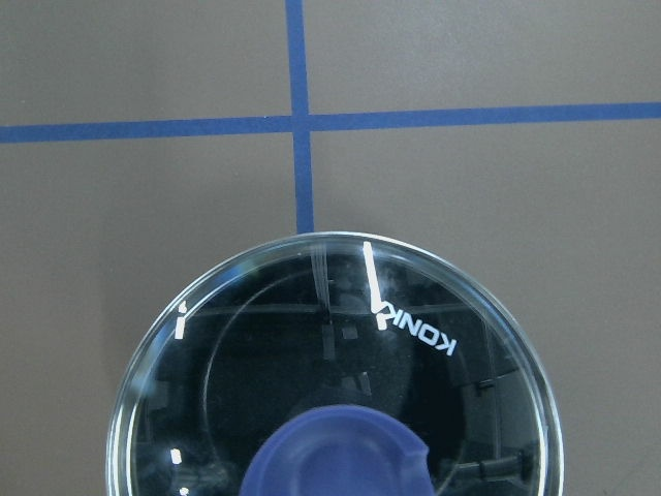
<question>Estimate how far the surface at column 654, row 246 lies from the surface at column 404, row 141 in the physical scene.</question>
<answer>About 16.1 cm.</answer>
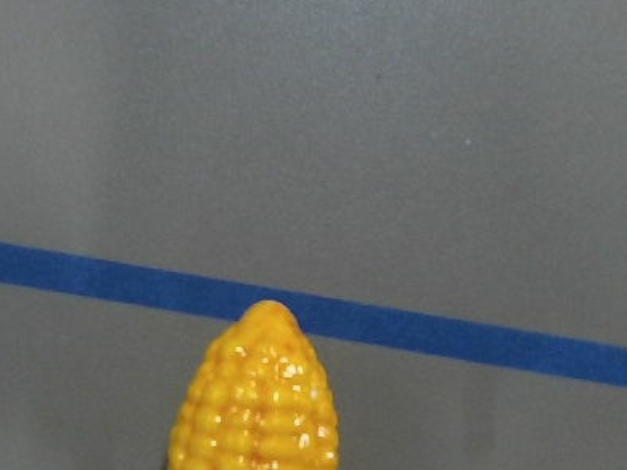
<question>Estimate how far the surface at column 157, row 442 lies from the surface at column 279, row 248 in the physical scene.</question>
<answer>About 5.8 cm.</answer>
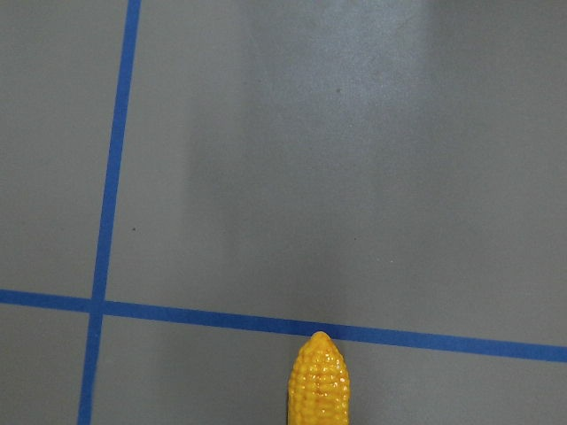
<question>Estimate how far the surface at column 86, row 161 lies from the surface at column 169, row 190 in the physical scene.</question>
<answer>About 6.7 cm.</answer>
